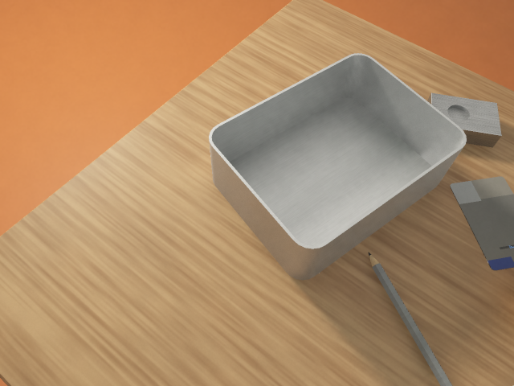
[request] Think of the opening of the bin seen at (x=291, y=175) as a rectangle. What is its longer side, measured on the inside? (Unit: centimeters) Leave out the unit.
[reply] 17.4
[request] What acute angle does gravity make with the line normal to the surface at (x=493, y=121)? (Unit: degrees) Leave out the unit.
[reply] 0
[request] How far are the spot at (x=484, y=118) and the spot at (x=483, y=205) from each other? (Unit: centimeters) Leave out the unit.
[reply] 9.0
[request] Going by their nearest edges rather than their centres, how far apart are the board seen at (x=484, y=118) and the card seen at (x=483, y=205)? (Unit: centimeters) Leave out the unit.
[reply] 3.5
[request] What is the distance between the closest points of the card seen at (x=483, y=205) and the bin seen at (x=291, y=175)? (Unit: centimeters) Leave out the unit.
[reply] 1.0
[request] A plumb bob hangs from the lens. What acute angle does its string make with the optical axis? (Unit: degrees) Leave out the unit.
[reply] 33
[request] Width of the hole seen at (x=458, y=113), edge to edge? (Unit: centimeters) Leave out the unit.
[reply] 2.1
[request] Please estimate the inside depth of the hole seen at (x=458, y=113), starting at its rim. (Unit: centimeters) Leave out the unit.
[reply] 0.4
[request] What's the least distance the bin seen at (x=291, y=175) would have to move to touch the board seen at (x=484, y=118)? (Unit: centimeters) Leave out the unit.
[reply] 2.2
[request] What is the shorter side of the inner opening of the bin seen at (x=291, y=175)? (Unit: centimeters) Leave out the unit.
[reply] 12.9
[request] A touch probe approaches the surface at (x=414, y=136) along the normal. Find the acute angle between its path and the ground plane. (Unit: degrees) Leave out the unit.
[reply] 0
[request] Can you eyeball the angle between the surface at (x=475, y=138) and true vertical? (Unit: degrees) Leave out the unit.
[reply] 0
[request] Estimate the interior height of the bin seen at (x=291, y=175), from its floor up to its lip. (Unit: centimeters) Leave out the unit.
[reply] 5.5
